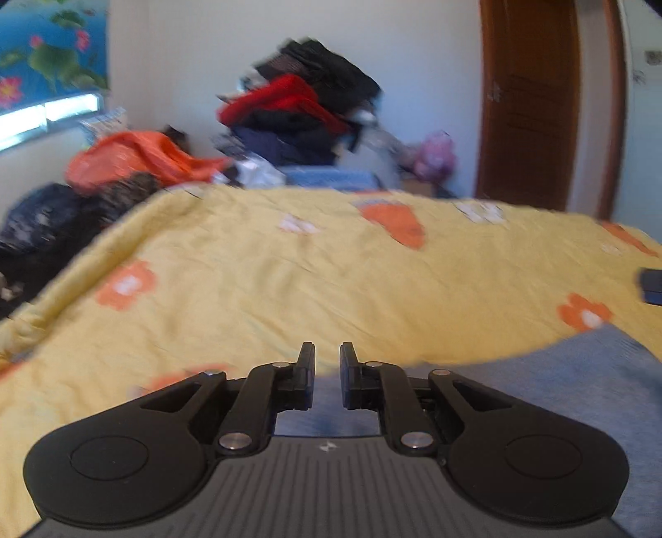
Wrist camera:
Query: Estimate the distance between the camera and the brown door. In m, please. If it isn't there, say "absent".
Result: Approximately 1.65 metres.
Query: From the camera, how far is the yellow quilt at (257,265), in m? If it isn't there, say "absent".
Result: Approximately 0.38 metres.
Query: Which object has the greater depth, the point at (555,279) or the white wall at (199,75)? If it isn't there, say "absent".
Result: The white wall at (199,75).
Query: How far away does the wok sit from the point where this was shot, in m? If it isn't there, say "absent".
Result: absent
